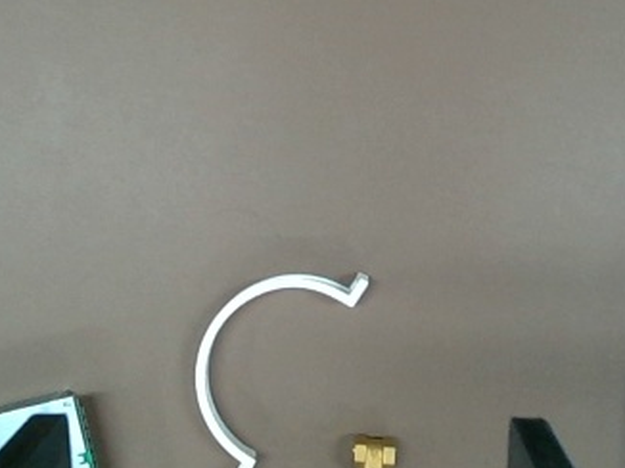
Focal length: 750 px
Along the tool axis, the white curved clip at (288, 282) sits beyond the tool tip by 44 cm.
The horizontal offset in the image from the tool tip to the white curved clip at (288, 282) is 3 cm to the left.
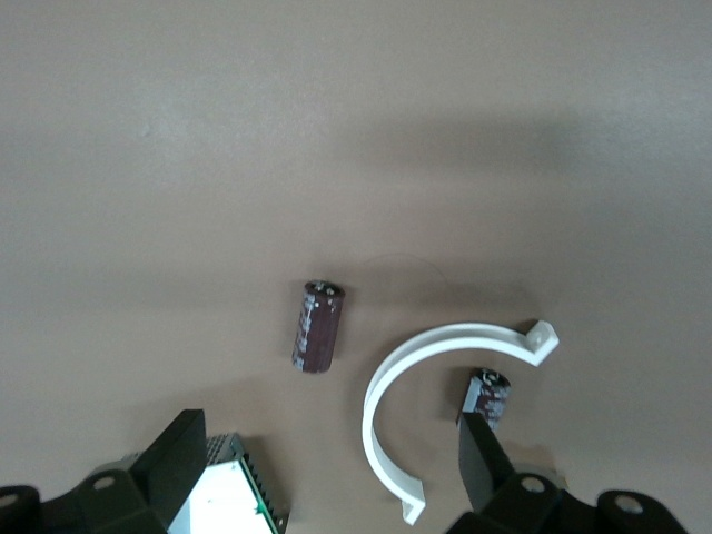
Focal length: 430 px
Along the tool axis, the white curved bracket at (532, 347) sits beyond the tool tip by 14 cm.
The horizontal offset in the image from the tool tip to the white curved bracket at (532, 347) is 13 cm to the right.
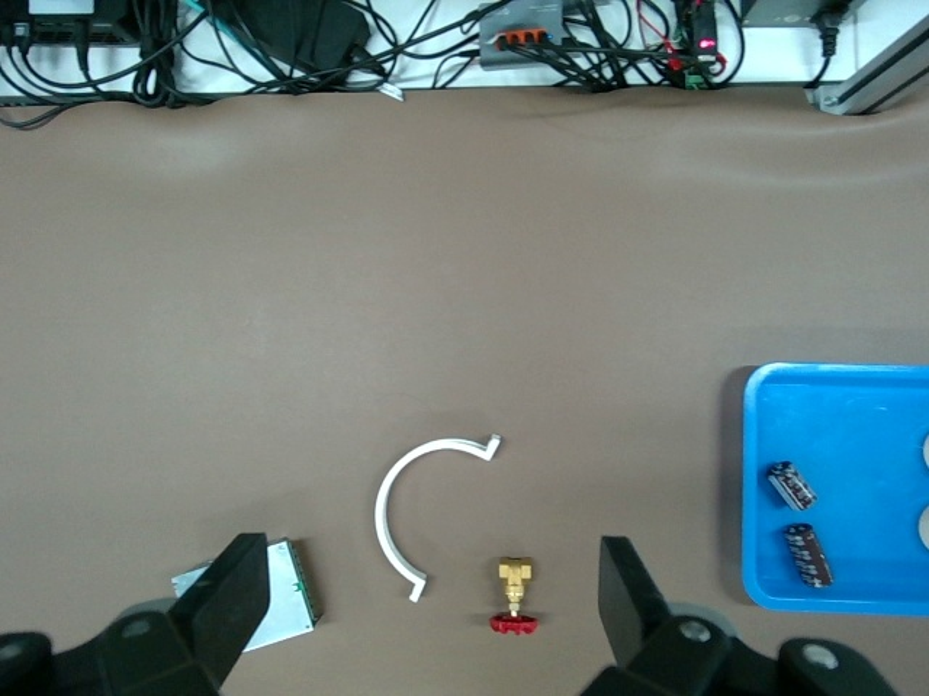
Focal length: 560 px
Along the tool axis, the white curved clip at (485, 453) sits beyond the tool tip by 44 cm.
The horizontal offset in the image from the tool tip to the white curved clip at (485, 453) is 3 cm to the right.
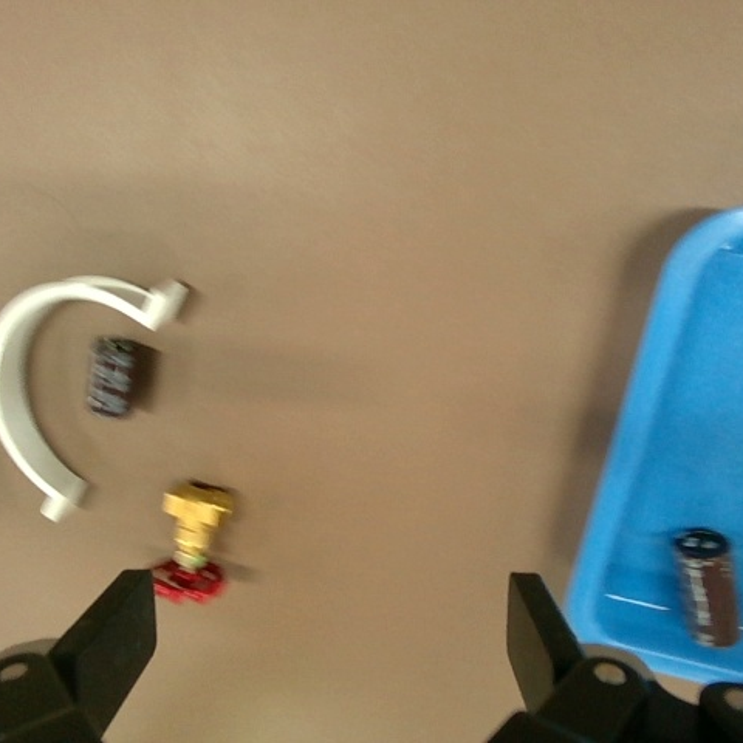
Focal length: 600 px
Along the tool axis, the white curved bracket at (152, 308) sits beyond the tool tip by 20 cm.
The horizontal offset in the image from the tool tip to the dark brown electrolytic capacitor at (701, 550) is 19 cm to the right.
